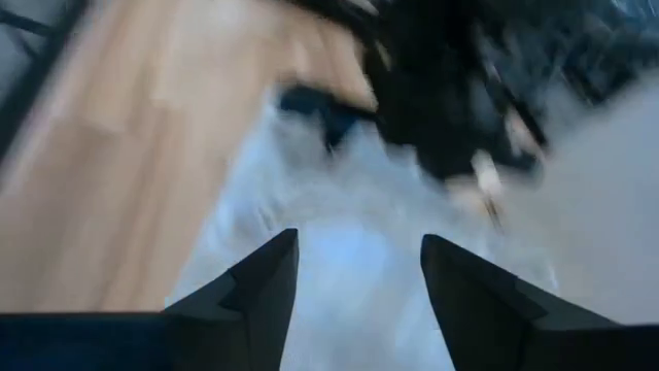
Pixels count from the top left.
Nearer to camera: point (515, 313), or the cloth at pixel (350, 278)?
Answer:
point (515, 313)
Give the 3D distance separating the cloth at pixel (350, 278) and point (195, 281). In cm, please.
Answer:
~10.9 cm
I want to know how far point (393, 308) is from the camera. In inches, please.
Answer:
~9.9 in
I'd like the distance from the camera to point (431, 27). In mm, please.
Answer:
~190 mm
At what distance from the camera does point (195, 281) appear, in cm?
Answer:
~19.2 cm
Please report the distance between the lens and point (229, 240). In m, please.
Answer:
~0.218 m
